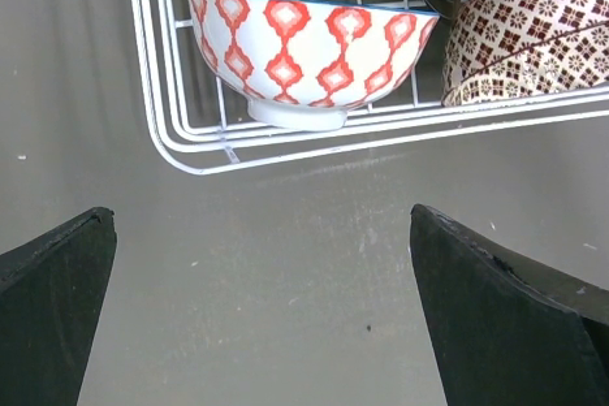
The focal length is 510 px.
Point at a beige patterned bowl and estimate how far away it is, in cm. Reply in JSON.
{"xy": [556, 22], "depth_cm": 23.4}
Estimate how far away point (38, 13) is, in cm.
29.6
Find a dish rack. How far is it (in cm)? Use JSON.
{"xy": [150, 87], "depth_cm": 30.8}
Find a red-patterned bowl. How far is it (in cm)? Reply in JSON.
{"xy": [309, 55], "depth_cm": 20.2}
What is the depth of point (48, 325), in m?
0.105
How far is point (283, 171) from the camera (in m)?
0.323
